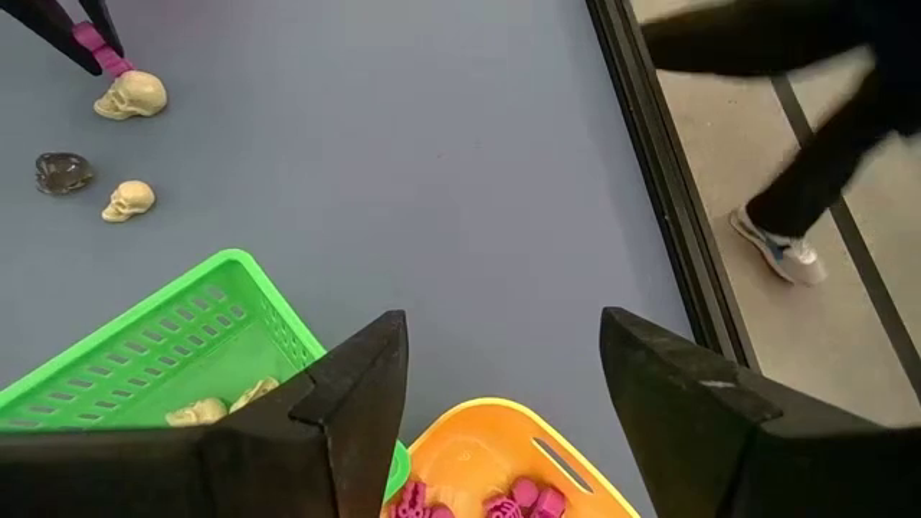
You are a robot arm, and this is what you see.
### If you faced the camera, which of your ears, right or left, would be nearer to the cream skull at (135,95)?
right

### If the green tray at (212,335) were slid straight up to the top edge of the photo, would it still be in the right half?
no

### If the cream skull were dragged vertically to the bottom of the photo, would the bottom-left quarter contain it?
yes

